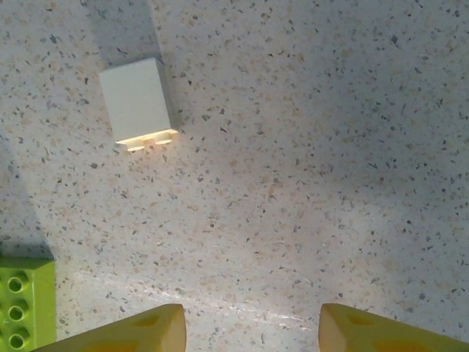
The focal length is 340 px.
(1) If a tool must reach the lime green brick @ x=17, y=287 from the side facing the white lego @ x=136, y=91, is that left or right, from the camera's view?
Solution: right
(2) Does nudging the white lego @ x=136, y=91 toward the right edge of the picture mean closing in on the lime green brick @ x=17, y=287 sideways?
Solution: no
